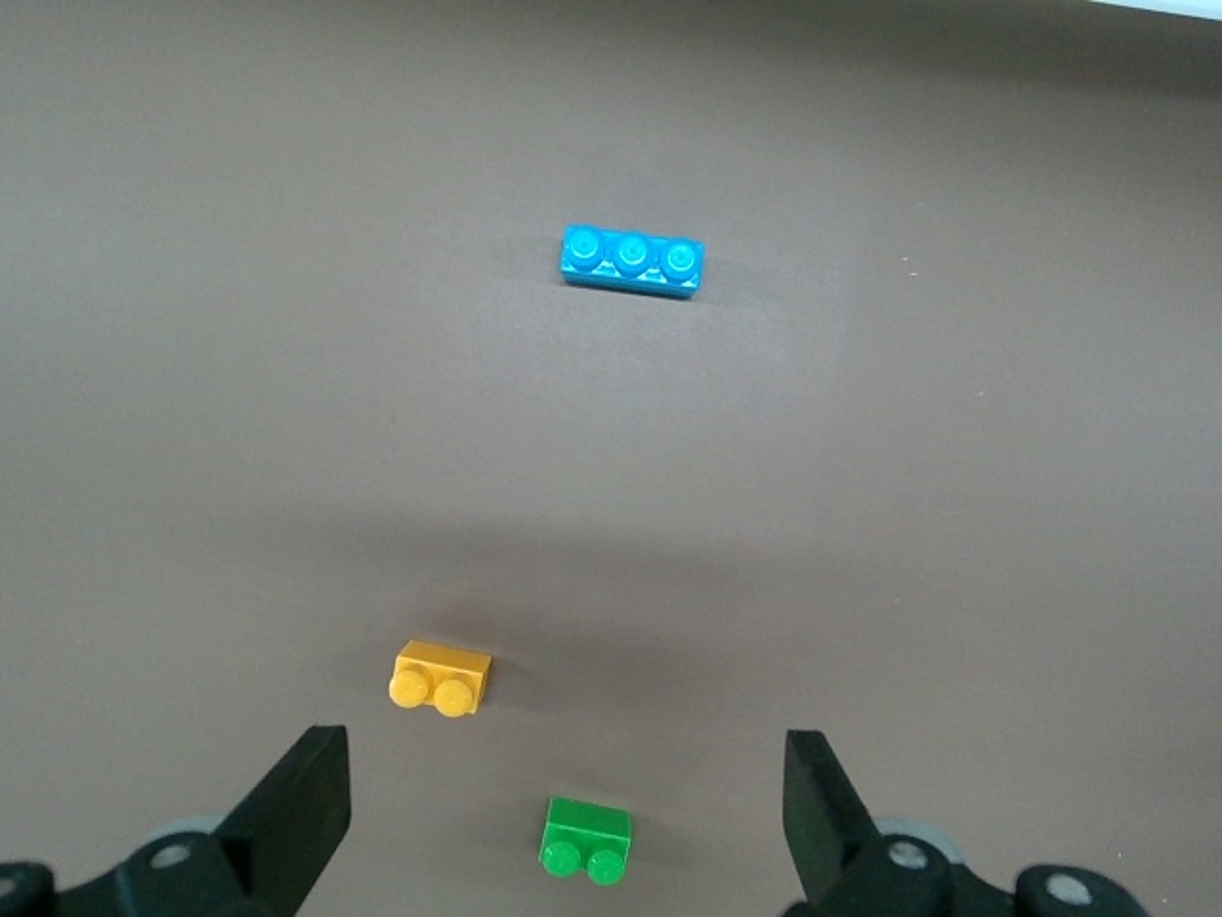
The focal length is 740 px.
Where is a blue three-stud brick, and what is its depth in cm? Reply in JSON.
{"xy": [617, 258], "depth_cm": 48.8}
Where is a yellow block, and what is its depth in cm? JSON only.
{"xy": [440, 677], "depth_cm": 51.7}
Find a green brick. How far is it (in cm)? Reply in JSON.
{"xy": [587, 835], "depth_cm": 53.0}
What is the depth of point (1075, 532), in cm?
56.1
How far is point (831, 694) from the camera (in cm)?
56.7
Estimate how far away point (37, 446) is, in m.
0.540
